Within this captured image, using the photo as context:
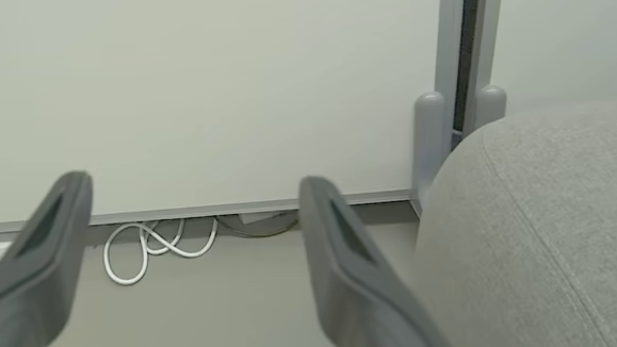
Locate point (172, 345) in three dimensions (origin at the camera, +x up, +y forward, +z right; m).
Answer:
(-0.240, 0.704, -0.188)

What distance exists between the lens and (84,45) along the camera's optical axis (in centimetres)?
67.7

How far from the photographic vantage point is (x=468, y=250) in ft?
1.371

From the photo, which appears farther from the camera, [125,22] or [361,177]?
[361,177]

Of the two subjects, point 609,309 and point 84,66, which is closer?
point 609,309

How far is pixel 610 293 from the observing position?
308mm

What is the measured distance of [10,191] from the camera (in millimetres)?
792

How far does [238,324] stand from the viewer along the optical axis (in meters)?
0.738

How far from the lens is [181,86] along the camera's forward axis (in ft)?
2.386

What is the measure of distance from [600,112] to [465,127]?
34.7cm

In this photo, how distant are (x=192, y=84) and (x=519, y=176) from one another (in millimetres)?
462

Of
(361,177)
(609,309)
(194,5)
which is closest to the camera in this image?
(609,309)

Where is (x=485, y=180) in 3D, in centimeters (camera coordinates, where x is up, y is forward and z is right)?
(-0.5, 43.8, 13.4)

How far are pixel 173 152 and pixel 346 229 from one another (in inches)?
28.59

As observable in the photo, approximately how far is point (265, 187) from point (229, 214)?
5.35 inches

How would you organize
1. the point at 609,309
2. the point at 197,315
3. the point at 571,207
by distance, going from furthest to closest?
the point at 197,315
the point at 571,207
the point at 609,309

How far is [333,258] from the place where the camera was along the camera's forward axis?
0.085 metres

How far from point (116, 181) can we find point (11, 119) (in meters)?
0.189

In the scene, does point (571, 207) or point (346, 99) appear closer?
point (571, 207)

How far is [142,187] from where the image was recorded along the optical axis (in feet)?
2.671

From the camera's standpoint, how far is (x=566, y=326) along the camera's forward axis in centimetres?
31.2

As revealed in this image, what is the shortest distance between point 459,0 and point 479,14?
0.112 feet

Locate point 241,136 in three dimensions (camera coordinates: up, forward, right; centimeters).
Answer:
(5.6, 78.2, -10.2)
